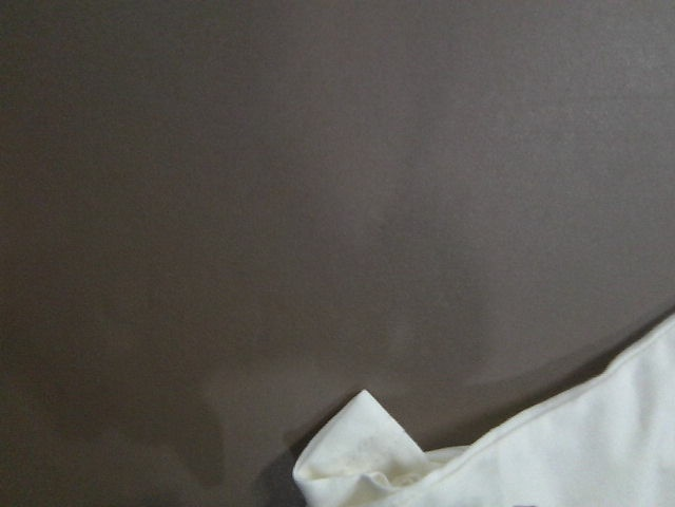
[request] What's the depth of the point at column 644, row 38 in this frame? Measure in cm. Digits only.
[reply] 18.4
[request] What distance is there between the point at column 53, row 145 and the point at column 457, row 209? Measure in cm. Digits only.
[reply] 13.5
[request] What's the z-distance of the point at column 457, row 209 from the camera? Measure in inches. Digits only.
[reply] 6.9
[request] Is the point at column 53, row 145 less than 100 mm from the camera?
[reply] no
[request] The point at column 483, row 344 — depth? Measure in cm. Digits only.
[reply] 17.5
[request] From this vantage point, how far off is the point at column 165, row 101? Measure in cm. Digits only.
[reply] 16.0
